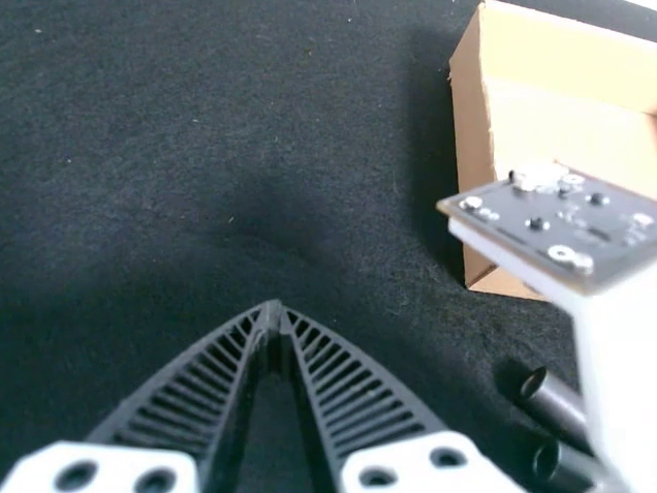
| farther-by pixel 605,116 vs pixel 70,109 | 2.6in |
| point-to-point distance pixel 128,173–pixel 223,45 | 3.9in |
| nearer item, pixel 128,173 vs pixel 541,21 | pixel 128,173 |
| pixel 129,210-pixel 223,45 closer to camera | pixel 129,210 |
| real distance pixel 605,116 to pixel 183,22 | 10.1in |
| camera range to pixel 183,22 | 10.3in |
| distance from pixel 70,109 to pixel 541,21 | 9.7in |
